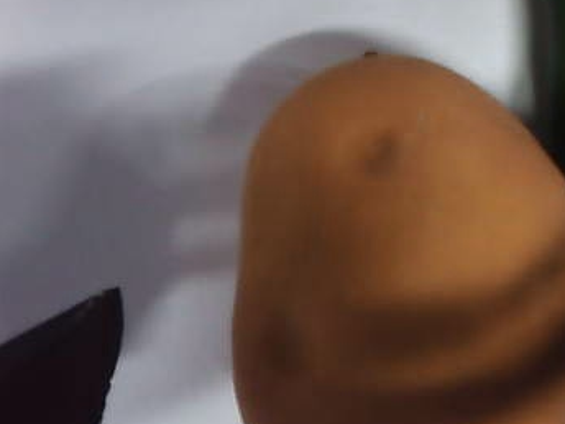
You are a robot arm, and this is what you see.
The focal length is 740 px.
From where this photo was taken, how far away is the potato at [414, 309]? ~11.4cm.
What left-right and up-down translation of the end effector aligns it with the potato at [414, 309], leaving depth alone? 0.6cm to the right, 1.0cm up.
